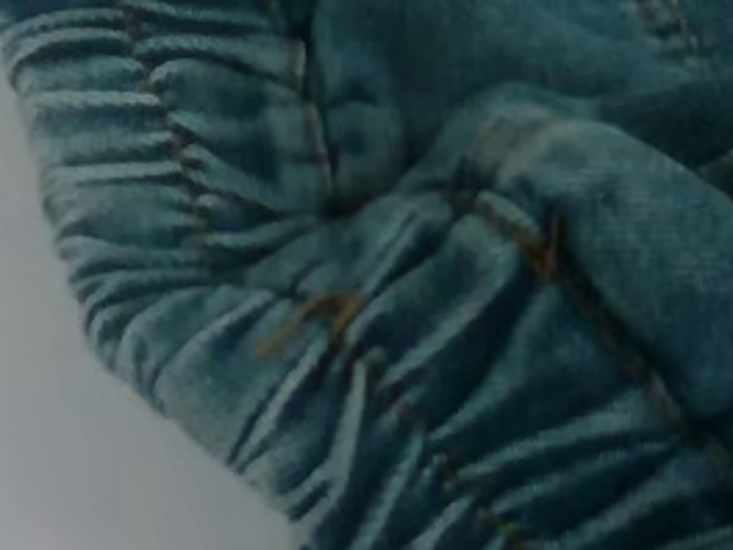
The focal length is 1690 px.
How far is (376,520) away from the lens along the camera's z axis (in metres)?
0.23

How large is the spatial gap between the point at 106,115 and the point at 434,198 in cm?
5.8

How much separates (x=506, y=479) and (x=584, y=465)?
1.0cm

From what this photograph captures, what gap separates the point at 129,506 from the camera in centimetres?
25.3

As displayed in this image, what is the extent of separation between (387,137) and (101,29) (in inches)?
1.93

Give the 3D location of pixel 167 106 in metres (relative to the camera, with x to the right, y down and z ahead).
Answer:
(-0.031, -0.026, 0.263)

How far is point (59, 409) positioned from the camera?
25.7 centimetres

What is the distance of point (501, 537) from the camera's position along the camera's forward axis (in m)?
0.22

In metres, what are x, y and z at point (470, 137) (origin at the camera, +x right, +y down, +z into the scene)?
(0.015, -0.020, 0.245)

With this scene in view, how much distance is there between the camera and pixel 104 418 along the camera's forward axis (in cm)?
25.7

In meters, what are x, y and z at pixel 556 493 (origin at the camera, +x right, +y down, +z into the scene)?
(0.025, 0.029, 0.224)

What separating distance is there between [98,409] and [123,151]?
0.130ft

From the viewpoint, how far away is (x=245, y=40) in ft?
0.87

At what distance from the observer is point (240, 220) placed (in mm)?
259

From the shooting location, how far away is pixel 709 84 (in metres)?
0.26

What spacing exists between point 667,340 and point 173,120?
0.282 feet

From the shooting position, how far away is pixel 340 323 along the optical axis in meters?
0.23

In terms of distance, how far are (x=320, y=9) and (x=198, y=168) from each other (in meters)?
0.03
